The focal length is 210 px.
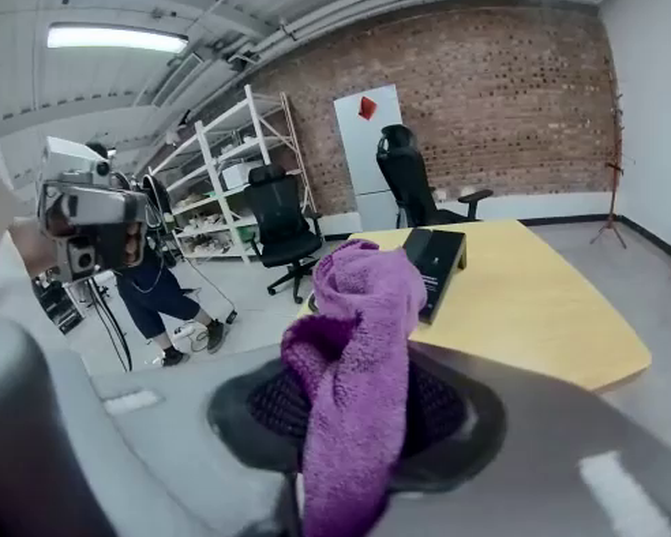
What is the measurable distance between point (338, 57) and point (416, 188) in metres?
1.891

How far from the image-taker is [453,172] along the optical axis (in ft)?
5.670

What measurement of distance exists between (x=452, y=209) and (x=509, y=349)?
2.133 m

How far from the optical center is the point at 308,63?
163.2cm

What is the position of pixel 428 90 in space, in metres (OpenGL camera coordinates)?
(0.861, 1.674, -1.391)

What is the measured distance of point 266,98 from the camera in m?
1.700

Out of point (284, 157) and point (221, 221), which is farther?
point (221, 221)

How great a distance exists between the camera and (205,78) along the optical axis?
1.708m

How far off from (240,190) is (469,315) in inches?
96.52

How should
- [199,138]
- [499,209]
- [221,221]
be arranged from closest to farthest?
1. [499,209]
2. [199,138]
3. [221,221]

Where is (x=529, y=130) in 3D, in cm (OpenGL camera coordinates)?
(182.2, 125.8, -116.5)

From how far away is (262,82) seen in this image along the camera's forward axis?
1.929 m

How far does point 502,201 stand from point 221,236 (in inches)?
163.14

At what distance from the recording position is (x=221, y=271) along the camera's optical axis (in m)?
2.837

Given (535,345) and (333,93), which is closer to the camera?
(535,345)

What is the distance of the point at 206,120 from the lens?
254.9cm

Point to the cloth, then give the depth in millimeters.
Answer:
(353, 400), 70 millimeters

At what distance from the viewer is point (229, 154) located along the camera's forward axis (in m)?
1.951

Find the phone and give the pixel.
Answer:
(104,206)
